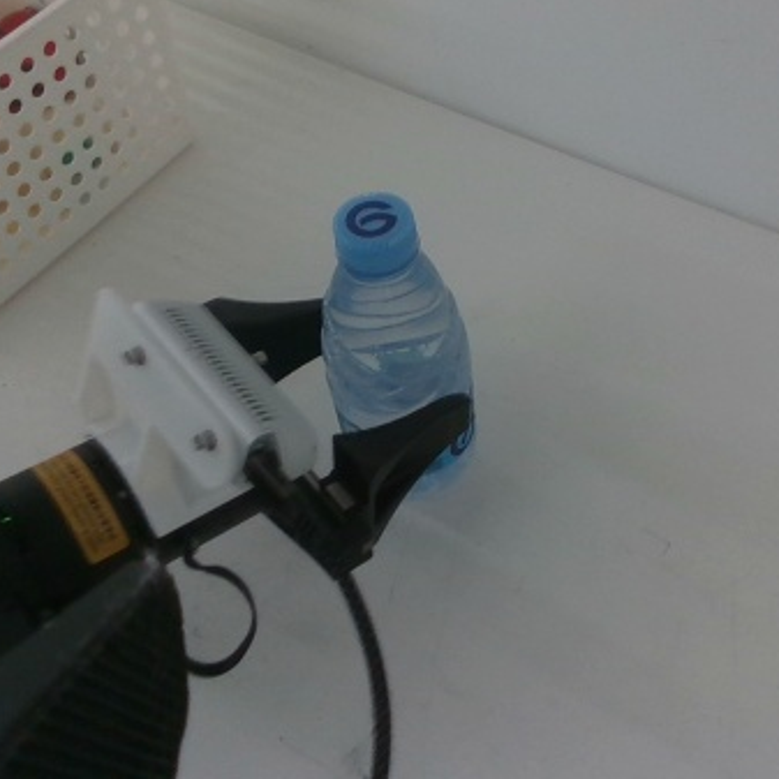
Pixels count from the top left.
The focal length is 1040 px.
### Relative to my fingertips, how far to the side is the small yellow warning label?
Left 0.137 m

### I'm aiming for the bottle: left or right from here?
Left

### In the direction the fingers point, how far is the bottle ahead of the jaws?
Roughly 0.294 m

